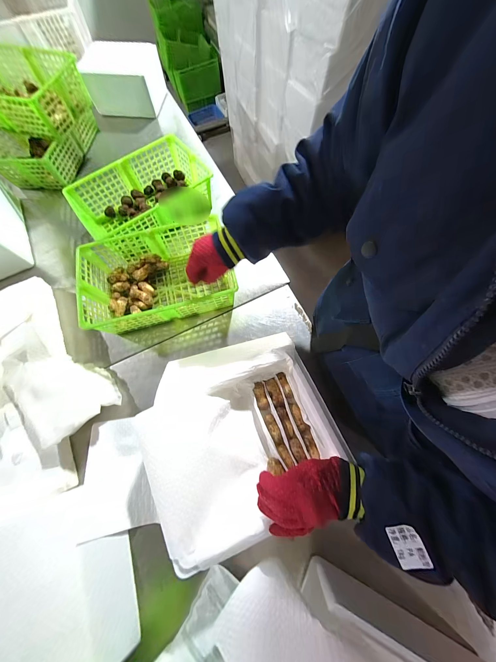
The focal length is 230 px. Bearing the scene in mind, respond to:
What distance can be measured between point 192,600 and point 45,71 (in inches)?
50.86

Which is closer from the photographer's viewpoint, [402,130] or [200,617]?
[402,130]

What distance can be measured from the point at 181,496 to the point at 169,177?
2.633 feet

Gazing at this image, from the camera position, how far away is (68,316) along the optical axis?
605mm

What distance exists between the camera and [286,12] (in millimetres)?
754

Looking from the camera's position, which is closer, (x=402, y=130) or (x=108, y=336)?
(x=402, y=130)

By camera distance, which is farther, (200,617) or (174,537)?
(200,617)

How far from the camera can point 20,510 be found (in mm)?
407

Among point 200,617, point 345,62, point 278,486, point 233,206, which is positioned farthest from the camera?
point 345,62

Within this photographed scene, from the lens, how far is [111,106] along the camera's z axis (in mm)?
782

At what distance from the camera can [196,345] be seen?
0.551 metres

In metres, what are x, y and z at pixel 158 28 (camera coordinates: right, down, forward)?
(-0.566, -1.898, 1.427)

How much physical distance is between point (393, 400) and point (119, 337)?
583 mm

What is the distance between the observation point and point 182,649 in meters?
0.380

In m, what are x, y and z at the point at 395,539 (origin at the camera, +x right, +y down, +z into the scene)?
(0.159, 0.225, 0.245)

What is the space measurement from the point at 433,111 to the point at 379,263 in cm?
9.0

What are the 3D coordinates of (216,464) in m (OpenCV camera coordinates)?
(-0.050, 0.213, 0.363)

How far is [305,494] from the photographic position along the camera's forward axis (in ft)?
0.945

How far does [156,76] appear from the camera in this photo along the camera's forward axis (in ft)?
2.705

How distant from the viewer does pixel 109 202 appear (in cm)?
66.0

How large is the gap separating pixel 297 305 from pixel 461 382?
1.412 ft

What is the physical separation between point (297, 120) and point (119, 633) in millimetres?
1594

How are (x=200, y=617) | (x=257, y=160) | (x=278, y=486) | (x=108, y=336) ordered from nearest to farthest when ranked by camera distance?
(x=278, y=486) → (x=200, y=617) → (x=108, y=336) → (x=257, y=160)
